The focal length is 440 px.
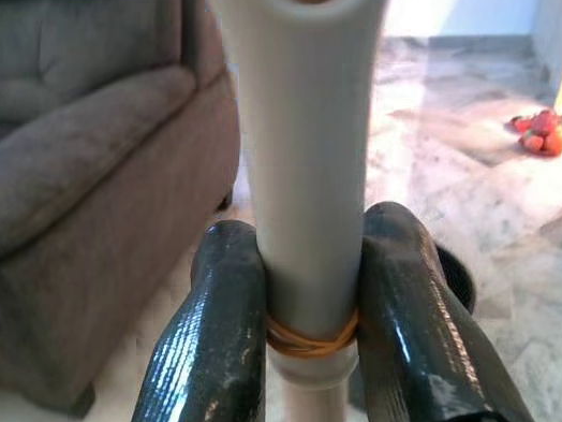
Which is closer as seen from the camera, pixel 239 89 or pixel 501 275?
pixel 239 89

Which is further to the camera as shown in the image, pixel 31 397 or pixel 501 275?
pixel 501 275

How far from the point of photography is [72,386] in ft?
2.797

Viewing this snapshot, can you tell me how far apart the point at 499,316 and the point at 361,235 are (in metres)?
1.121

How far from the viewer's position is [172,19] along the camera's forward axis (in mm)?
1016

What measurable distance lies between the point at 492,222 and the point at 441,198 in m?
0.188

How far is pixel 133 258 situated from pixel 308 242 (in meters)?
0.905

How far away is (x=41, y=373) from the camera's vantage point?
2.702ft

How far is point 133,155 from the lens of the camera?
2.869 feet

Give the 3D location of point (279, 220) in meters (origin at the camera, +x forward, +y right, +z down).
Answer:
(0.075, 0.000, 0.002)

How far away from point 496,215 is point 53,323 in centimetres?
125.2

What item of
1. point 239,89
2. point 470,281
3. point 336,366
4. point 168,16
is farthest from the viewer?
point 168,16

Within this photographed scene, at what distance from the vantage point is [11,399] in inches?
38.78

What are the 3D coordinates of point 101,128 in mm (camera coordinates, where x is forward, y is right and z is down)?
(838, -343, -158)

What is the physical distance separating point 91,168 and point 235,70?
80.9 centimetres

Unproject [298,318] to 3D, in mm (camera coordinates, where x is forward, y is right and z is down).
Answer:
(85, 3, 21)

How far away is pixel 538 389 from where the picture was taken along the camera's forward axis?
892 mm

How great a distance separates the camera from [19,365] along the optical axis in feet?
2.706

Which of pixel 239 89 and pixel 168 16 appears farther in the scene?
pixel 168 16

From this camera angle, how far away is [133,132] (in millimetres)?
869

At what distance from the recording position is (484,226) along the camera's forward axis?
1.337 meters

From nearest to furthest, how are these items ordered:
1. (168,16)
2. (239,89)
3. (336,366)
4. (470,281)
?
(239,89) → (336,366) → (470,281) → (168,16)

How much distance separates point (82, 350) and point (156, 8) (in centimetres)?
74.1
